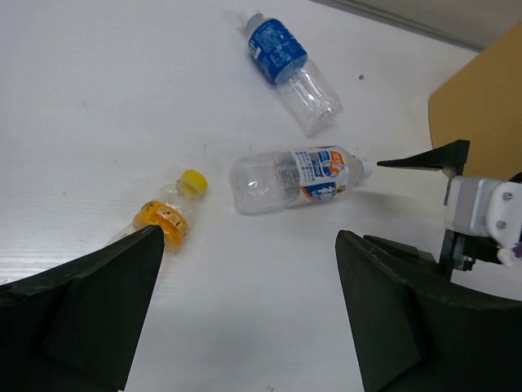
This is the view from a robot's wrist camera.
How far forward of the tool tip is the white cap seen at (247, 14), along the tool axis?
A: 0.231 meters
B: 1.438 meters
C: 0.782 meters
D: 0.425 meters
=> D
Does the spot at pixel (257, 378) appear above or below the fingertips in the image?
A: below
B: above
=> A
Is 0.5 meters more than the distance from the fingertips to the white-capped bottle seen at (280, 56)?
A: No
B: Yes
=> B
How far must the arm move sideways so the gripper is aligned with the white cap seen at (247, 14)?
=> 0.017 meters to the left.
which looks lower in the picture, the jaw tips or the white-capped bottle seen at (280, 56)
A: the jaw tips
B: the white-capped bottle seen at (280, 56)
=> A
